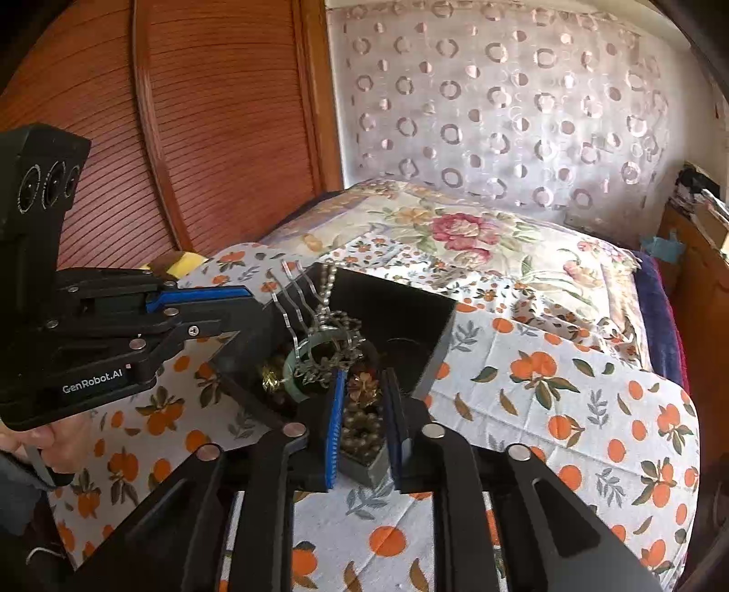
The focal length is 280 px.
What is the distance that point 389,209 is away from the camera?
1093mm

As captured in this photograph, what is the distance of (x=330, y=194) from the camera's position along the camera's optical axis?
1.259 metres

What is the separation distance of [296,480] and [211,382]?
0.649ft

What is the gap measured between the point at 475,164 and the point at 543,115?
61.7cm

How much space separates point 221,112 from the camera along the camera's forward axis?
68.1 cm

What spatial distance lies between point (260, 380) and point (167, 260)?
47.7 cm

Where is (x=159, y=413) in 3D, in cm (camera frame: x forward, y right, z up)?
(19.3, -18.6, -9.7)

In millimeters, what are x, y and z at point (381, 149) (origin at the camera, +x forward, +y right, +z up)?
(1893, 136, 1199)

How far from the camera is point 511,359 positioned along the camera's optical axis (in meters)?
0.211

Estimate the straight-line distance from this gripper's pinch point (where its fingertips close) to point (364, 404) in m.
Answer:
0.051

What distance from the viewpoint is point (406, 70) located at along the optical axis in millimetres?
1389

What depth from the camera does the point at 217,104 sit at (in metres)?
0.655

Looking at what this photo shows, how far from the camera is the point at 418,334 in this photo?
8.44 inches

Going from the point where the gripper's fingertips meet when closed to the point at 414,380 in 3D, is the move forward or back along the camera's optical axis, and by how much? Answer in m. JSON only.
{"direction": "forward", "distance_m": 0.061}

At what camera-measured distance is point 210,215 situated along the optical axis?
816 millimetres

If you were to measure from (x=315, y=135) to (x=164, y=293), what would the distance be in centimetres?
124.5

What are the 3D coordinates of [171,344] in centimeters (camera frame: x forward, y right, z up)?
(9.3, -7.7, -1.5)

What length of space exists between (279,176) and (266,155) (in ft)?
0.364

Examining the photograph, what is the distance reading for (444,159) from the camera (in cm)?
171.0

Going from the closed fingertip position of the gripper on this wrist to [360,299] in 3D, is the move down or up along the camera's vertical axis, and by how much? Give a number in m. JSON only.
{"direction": "up", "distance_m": 0.043}

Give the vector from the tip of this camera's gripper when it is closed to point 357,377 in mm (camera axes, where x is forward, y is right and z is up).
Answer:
(59, -5, -11)

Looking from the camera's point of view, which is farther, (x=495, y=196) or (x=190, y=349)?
(x=495, y=196)

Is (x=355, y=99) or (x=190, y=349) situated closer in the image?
(x=190, y=349)

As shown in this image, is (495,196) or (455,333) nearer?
(455,333)

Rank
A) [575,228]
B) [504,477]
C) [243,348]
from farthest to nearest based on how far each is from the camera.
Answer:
[575,228] > [243,348] > [504,477]

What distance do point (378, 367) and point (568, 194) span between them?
76.18 inches

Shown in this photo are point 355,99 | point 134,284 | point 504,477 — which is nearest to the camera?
point 504,477
